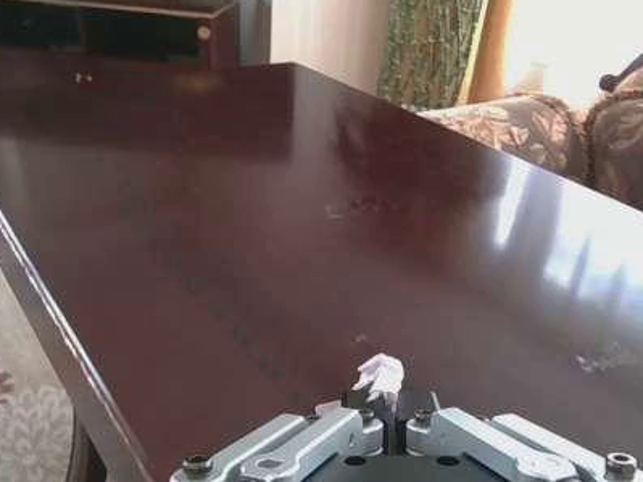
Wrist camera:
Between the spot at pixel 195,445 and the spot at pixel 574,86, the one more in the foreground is the spot at pixel 195,445.
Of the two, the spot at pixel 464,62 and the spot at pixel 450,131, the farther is the spot at pixel 464,62.
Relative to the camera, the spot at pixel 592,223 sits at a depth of 505 millimetres.
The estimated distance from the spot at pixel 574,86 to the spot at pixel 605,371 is 2414 millimetres.
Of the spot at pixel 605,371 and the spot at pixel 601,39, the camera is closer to the spot at pixel 605,371.
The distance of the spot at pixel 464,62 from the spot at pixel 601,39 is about 640 millimetres.
